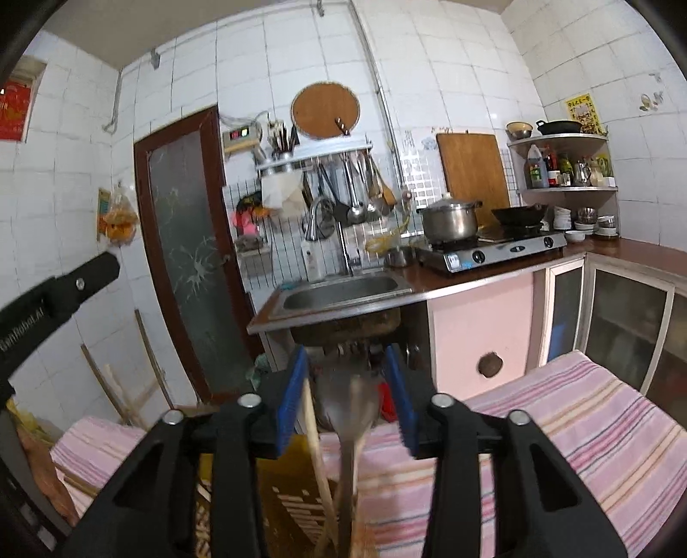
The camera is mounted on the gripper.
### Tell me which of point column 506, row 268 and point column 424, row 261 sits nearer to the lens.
Point column 506, row 268

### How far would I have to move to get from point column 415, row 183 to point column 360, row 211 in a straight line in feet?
About 1.3 feet

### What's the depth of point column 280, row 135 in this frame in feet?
About 3.9 feet

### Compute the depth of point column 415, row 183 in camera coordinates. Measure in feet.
About 4.3 feet

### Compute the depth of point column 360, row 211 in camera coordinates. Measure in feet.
About 4.0 feet

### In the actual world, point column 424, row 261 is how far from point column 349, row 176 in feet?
About 1.8 feet

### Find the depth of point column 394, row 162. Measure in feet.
About 4.2 feet

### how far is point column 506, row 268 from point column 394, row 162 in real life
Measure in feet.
About 2.6 feet

